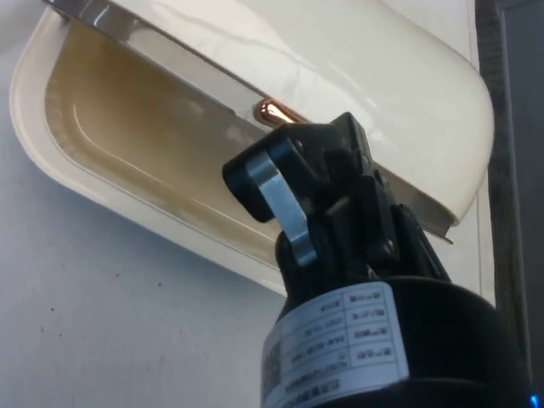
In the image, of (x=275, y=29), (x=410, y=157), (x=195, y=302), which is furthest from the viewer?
(x=195, y=302)

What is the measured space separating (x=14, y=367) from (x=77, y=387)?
2.67 inches

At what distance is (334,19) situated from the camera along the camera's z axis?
313 millimetres

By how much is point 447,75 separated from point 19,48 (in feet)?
1.287

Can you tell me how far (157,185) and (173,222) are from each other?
0.387 ft

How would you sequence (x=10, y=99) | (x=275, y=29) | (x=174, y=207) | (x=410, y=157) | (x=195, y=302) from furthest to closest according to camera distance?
1. (x=195, y=302)
2. (x=174, y=207)
3. (x=10, y=99)
4. (x=410, y=157)
5. (x=275, y=29)

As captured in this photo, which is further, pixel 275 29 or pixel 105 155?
pixel 105 155

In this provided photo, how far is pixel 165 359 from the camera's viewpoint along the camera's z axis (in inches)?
22.65

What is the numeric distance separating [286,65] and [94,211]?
0.315 m

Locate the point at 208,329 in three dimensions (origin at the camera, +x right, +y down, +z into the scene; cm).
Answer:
(-7.3, 13.0, 57.9)

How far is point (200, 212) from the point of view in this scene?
534 mm

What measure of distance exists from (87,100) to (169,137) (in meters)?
0.086

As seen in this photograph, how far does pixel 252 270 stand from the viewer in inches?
17.60

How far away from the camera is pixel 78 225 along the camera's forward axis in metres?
0.533

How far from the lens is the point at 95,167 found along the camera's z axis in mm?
425

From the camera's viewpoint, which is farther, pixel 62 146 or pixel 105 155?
pixel 105 155

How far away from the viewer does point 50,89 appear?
395 millimetres

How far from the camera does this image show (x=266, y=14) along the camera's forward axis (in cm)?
29.6

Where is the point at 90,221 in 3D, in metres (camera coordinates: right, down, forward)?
(-0.188, 0.008, 0.535)

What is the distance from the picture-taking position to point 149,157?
1.751 ft

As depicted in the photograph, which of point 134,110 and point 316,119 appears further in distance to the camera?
point 134,110

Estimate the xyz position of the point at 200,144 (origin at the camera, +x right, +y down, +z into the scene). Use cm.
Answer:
(-7.7, -7.2, 54.2)

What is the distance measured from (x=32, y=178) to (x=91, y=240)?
0.273 feet
